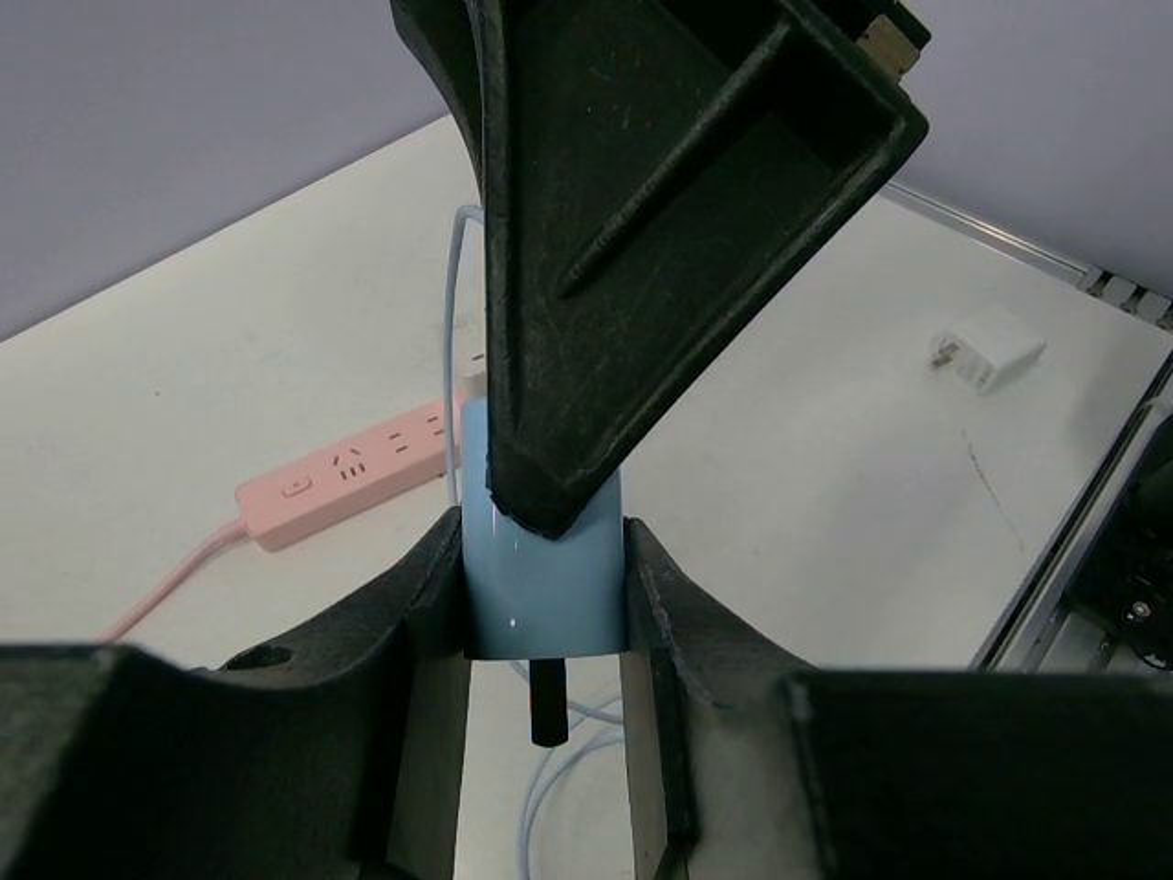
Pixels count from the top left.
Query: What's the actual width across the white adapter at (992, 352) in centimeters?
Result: 6.3 centimeters
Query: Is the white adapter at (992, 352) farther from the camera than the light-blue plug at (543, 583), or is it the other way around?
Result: the white adapter
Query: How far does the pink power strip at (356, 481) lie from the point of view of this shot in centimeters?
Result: 47.1 centimeters
